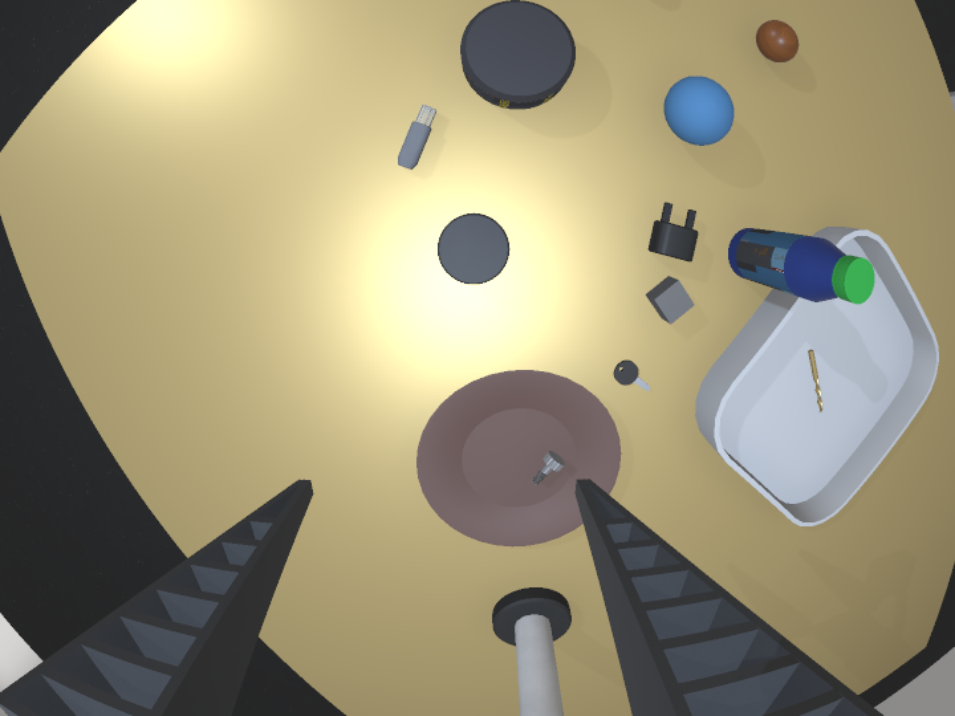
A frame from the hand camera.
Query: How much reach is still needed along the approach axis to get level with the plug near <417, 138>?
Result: about 25.3 cm
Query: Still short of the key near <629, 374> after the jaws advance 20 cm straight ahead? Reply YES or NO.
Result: YES
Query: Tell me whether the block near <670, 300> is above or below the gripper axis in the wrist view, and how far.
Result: up by 1.1 cm
